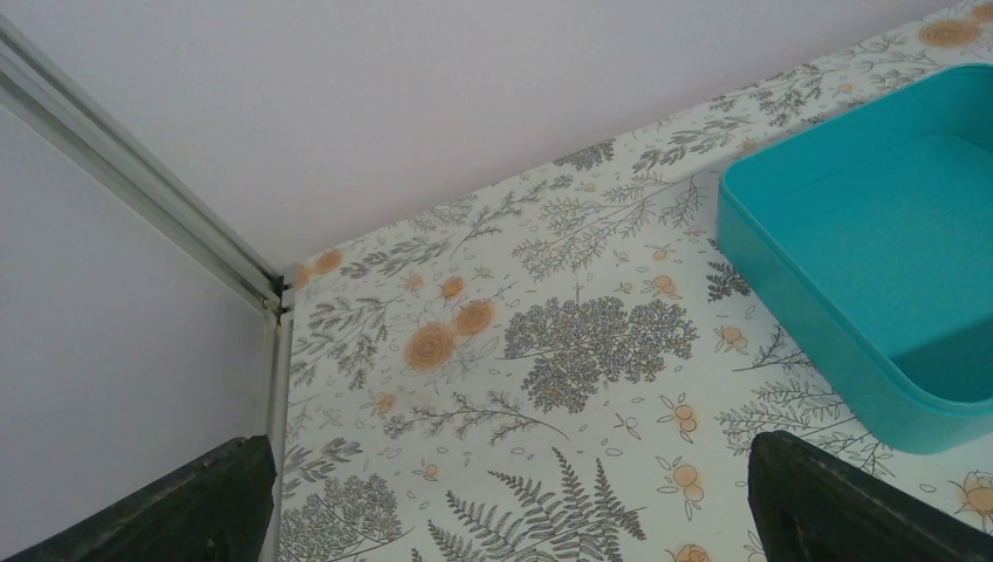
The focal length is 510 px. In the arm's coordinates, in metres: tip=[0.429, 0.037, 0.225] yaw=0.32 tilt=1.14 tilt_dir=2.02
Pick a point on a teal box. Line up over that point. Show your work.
Teal box: at (856, 205)
Where the gripper would land: below the picture
Offset right in the picture ≈ 0.190 m
Offset up in the picture ≈ 0.223 m
Picture right, in the arm's axes = (cos(yaw), sin(yaw)) = (cos(0.32), sin(0.32)) = (0.949, 0.315)
Picture up, in the arm's axes = (-sin(yaw), cos(yaw)) = (-0.315, 0.949)
Move = offset right × picture right + offset up × picture up = 0.190 × (0.949, 0.315) + 0.223 × (-0.315, 0.949) = (0.110, 0.271) m
New position = tip + move = (0.429, 0.037) + (0.110, 0.271) = (0.539, 0.308) m
Length of the move = √(0.110² + 0.271²) = 0.292 m
Already lined up (within 0.02 m)? 0.292 ≥ 0.02, so no
